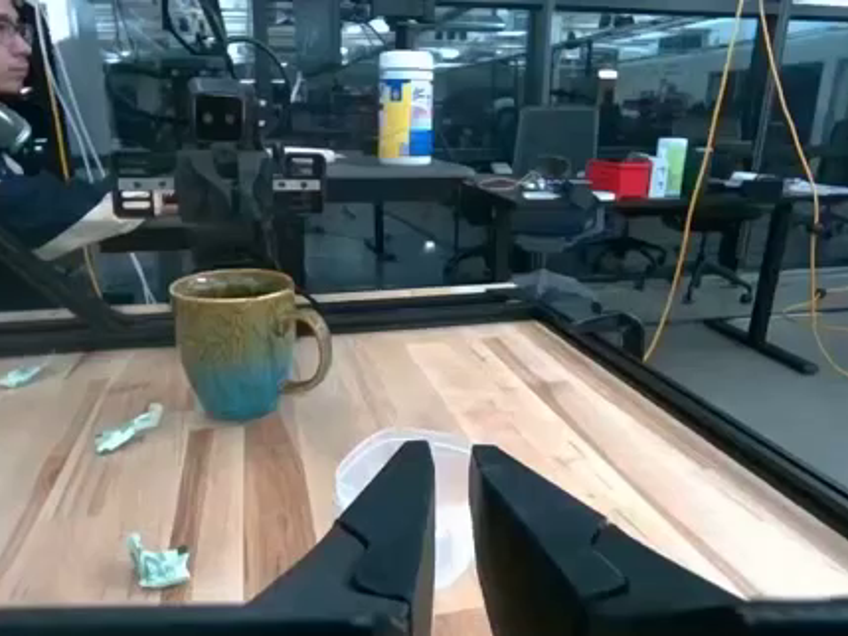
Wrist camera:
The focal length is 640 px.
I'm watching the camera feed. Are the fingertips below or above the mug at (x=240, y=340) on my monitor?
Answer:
below
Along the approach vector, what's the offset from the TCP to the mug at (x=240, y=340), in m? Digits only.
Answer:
0.379
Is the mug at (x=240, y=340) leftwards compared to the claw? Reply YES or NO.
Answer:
YES
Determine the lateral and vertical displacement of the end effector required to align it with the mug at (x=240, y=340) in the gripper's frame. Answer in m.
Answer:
left 0.136, down 0.107
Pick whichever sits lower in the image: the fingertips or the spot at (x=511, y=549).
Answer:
the spot at (x=511, y=549)
